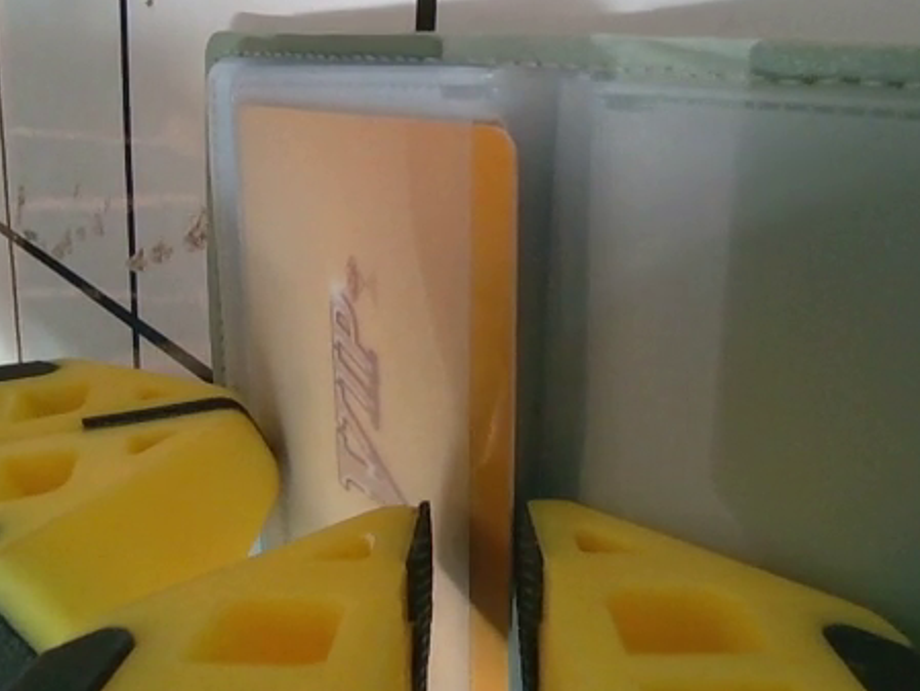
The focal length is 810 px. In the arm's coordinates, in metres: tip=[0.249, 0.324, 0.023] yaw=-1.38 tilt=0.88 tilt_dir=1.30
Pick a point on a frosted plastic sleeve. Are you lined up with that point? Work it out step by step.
Frosted plastic sleeve: pixel (828, 361)
Spot straight below the gripper: (476, 545)
Gap right in the image ~ 0.037 m
Gap up in the image ~ 0.028 m
Image right, in the arm's axes = (cos(yaw), sin(yaw)) = (cos(-1.38), sin(-1.38)) = (0.190, -0.982)
Image up, in the arm's axes = (-sin(yaw), cos(yaw)) = (0.982, 0.190)
Move = gap right * image right + gap up * image up = 0.037 * (0.190, -0.982) + 0.028 * (0.982, 0.190) = (0.035, -0.031) m
Target = tip + move = (0.249, 0.324) + (0.035, -0.031) = (0.284, 0.293) m
Distance to move = sqrt(0.035**2 + (-0.031)**2) = 0.047 m
Lined up (within 0.02 m)? 0.047 >= 0.02, so no
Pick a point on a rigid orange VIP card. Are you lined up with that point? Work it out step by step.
Rigid orange VIP card: pixel (378, 300)
Spot straight below the gripper: (476, 545)
Gap right in the image ~ -0.016 m
Gap up in the image ~ 0.028 m
Image right, in the arm's axes = (cos(yaw), sin(yaw)) = (cos(-1.38), sin(-1.38)) = (0.190, -0.982)
Image up, in the arm's axes = (-sin(yaw), cos(yaw)) = (0.982, 0.190)
Move = gap right * image right + gap up * image up = -0.016 * (0.190, -0.982) + 0.028 * (0.982, 0.190) = (0.024, 0.021) m
Target = tip + move = (0.249, 0.324) + (0.024, 0.021) = (0.273, 0.345) m
Distance to move = sqrt(0.024**2 + 0.021**2) = 0.032 m
Lined up (within 0.02 m)? 0.032 >= 0.02, so no
